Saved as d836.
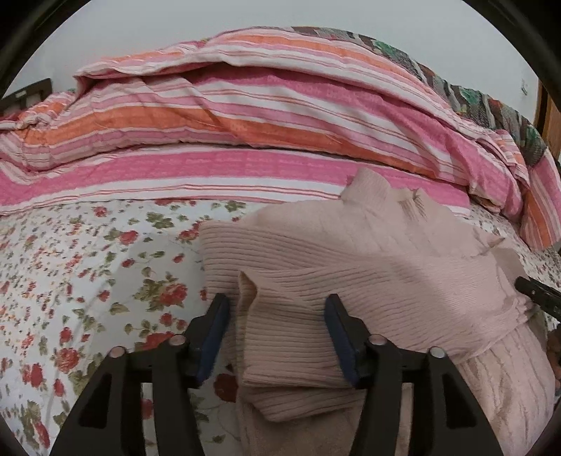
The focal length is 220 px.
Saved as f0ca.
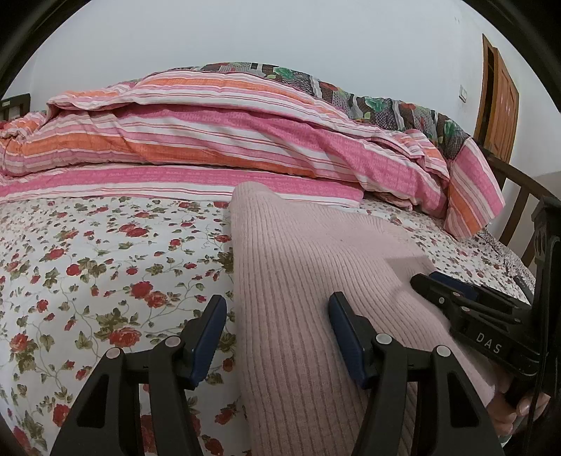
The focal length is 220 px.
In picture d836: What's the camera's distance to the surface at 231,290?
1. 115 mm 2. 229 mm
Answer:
1
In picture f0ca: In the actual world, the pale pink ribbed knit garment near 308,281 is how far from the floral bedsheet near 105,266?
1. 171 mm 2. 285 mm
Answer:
1
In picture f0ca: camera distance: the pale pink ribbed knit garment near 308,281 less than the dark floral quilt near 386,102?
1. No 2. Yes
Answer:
2
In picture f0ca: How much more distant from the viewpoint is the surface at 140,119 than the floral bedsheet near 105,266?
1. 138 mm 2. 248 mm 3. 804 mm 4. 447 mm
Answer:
1
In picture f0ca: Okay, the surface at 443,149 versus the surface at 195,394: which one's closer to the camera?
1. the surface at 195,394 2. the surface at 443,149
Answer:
1
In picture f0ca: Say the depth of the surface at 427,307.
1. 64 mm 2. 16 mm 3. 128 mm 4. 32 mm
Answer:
3
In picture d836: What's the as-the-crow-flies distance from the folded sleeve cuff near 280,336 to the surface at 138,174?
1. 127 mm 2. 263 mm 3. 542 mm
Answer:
2
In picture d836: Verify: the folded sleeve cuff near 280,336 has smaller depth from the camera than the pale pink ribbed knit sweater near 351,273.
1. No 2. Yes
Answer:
2
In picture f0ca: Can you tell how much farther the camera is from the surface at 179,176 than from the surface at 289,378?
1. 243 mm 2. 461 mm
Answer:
1
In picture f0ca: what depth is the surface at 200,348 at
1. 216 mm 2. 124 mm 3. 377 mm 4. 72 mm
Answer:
4
